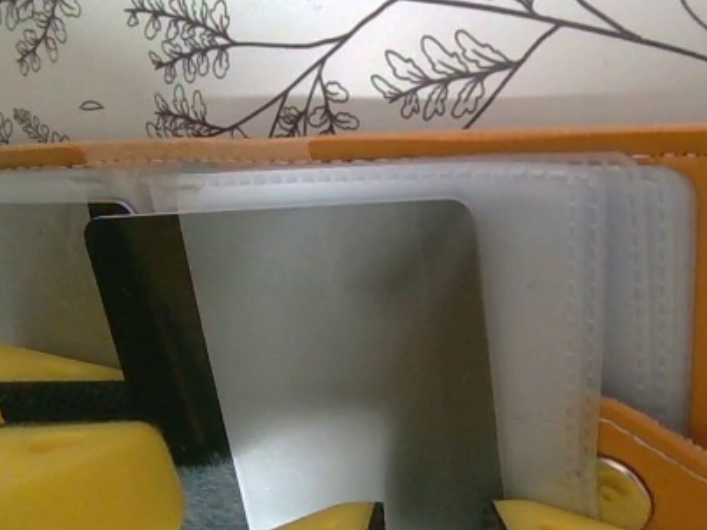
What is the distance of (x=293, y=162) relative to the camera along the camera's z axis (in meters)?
0.089

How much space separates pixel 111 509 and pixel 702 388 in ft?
0.234

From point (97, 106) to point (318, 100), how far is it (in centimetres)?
4.1

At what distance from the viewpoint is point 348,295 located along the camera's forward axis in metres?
0.085

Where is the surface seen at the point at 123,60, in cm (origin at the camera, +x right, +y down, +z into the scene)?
(-3.4, -3.1, 10.7)

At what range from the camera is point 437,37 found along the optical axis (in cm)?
8.1

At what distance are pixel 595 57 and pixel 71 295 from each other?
87mm

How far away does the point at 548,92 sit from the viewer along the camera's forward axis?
77 millimetres

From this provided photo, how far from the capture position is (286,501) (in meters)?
0.102

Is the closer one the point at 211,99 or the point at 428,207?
the point at 428,207

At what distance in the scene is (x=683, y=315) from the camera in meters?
0.069

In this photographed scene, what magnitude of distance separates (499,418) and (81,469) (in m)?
0.049

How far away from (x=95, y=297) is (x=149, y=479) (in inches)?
1.31

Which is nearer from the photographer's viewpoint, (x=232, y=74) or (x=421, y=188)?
(x=421, y=188)

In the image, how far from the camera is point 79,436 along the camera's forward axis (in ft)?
0.289

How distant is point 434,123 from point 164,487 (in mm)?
60

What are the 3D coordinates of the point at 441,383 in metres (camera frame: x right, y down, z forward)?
(0.011, 0.015, 0.084)

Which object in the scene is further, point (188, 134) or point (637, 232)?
point (188, 134)

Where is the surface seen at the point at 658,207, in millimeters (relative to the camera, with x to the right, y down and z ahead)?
(31, -6, 67)

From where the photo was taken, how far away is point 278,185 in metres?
0.085

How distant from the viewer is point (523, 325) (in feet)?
0.248
